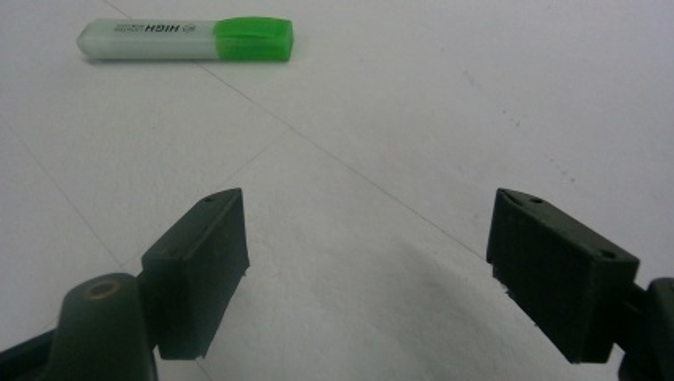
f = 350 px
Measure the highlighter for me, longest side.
approximately 120 millimetres
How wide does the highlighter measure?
approximately 22 millimetres
